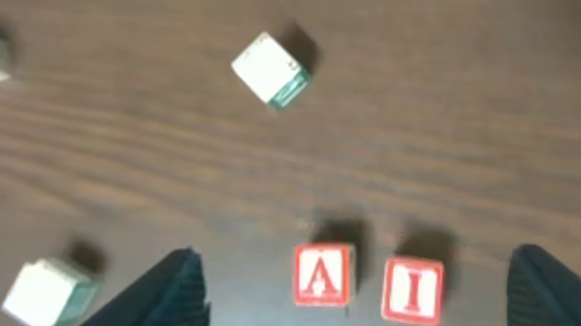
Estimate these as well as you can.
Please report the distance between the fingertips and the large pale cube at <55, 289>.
~31.3 centimetres.

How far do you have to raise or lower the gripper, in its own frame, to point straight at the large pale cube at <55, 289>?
18.3 centimetres down.

